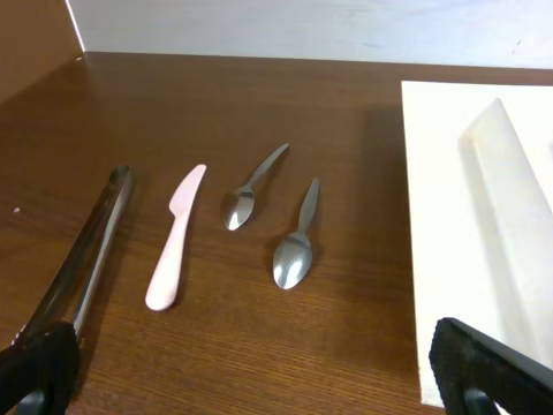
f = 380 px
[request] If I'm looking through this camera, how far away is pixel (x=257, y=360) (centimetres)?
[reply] 23.3cm
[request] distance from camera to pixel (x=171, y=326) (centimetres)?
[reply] 25.1cm
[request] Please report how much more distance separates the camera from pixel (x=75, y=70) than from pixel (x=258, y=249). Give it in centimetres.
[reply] 30.3cm
